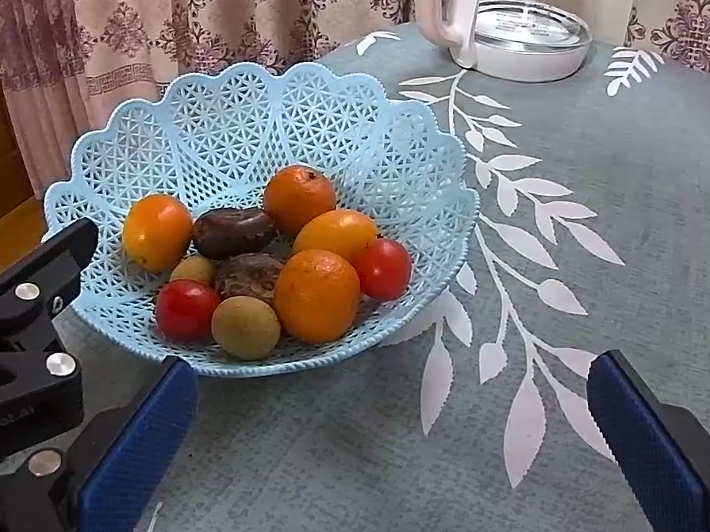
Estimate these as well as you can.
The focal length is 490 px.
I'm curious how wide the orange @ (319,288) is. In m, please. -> 0.035 m
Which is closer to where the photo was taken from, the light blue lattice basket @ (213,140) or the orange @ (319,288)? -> the orange
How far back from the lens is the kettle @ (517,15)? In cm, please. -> 42.7 cm
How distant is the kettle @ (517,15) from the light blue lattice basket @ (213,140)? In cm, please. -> 30.4 cm
